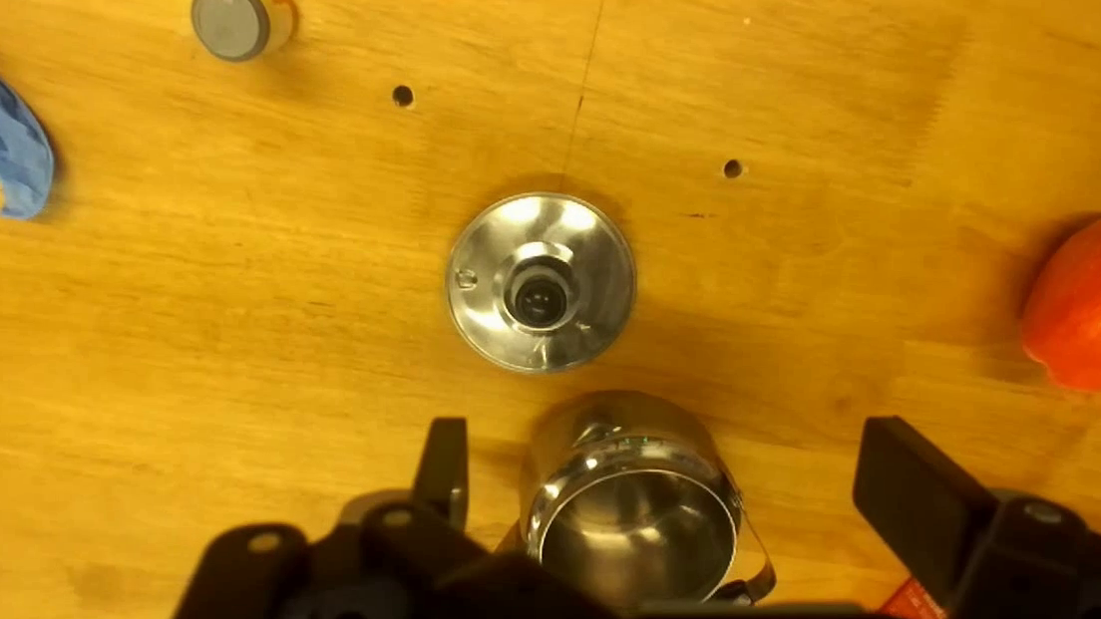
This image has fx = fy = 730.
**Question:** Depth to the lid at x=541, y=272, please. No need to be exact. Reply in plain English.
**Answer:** The camera sees the lid at x=541, y=272 at a depth of 14 in.

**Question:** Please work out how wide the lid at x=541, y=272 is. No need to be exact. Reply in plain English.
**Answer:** The lid at x=541, y=272 has a width of 4 in.

